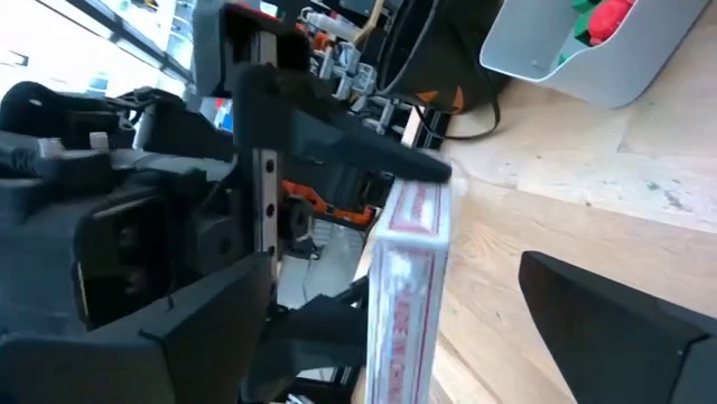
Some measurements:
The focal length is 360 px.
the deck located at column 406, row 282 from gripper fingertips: 2.2 centimeters
